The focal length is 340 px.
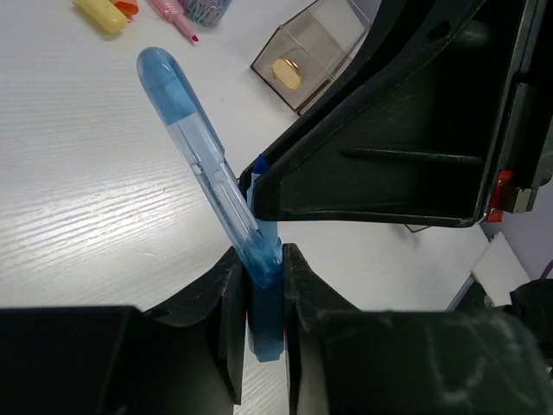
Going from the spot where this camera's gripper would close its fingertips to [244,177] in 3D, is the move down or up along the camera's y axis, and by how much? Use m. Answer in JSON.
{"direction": "up", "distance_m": 0.029}

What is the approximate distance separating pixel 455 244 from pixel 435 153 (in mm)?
489

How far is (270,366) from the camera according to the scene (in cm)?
27.6

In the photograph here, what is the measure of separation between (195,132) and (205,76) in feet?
0.955

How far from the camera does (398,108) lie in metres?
0.110

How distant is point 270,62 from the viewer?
390mm

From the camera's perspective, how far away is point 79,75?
274mm

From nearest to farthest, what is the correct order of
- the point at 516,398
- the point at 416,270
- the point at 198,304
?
the point at 516,398, the point at 198,304, the point at 416,270

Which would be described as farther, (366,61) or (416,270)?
(416,270)

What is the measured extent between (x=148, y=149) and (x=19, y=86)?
0.317 ft

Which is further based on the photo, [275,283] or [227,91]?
[227,91]

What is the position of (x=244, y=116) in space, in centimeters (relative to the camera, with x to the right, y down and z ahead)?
(-3.8, -10.5, 36.8)

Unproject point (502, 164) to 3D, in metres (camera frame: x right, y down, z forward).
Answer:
(0.077, -0.016, 0.116)

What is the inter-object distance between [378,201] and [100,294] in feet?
0.644

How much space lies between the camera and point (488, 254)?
585mm

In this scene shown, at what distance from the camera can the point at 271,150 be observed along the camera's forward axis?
0.121 m

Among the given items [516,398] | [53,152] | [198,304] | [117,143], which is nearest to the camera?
[516,398]

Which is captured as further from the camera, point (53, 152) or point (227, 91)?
point (227, 91)

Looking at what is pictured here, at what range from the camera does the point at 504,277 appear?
23.01 inches

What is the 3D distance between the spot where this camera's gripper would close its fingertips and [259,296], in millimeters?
37

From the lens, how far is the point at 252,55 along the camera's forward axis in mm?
418

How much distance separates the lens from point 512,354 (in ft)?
0.104

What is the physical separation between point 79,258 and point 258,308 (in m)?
0.168

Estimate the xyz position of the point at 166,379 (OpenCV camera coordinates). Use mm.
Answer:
(-16, 24, 48)

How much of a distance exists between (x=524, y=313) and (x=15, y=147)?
50.4 cm

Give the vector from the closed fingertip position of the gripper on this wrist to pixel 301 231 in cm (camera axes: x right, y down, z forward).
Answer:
(3.0, 0.3, 20.4)

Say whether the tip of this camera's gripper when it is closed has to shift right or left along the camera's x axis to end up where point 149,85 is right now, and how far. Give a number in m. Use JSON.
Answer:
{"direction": "left", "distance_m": 0.030}
